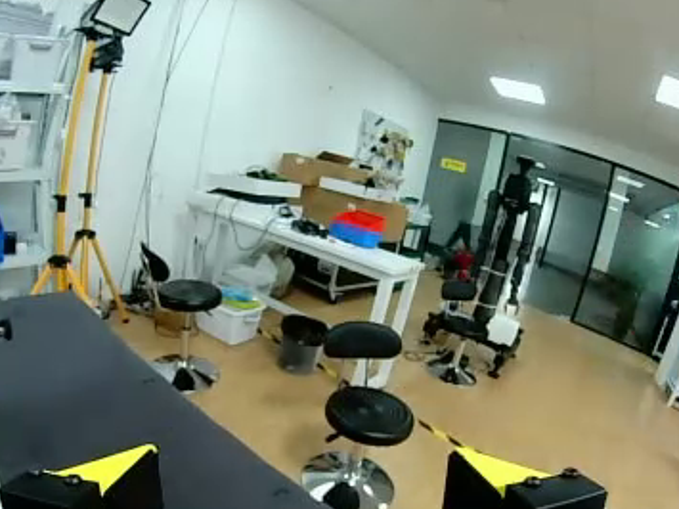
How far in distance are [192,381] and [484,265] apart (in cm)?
211.3

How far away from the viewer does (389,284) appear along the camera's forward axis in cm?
189.0

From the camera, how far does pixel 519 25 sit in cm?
245.8

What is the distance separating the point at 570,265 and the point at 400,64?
10.317 ft

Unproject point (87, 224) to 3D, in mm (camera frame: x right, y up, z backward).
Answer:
(-1406, 216, -1953)

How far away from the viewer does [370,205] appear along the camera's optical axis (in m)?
3.548

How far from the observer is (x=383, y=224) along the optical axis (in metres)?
2.319

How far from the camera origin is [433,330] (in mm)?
3305

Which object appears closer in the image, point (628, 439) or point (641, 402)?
point (628, 439)

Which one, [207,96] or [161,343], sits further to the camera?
[207,96]

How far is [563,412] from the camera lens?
7.966 feet

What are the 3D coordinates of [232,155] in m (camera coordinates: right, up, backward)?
(-0.828, 0.799, -3.058)

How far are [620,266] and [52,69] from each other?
5604 millimetres

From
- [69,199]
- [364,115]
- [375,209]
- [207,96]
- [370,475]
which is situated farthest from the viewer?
[364,115]

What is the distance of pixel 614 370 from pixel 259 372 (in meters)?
3.756

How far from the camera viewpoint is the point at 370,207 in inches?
139.95

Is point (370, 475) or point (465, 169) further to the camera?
point (465, 169)

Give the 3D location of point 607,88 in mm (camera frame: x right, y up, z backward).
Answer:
(2374, 1563, -2789)

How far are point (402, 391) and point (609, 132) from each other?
3.878 meters

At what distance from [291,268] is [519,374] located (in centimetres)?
214.1

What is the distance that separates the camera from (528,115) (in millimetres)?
4520

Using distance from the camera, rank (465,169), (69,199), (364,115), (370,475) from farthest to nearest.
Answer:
(465,169), (364,115), (69,199), (370,475)

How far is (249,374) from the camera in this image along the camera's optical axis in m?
2.142
